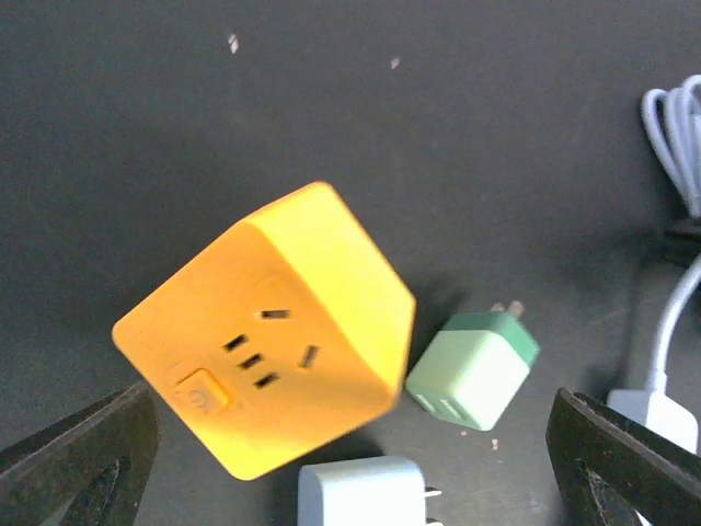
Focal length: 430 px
1. Need depth of the yellow cube socket at (274, 342) from the camera. Answer in mm. Just the number.
104
2. Need depth of the green adapter at (475, 364) from the camera. Answer in mm. Just the number.
169
3. Need depth of the white plug at (380, 490) from the camera. Answer in mm. Just the number.
156
4. Let's figure out how wide the yellow cube socket at (274, 342) is. Answer in mm. Just the number.
75
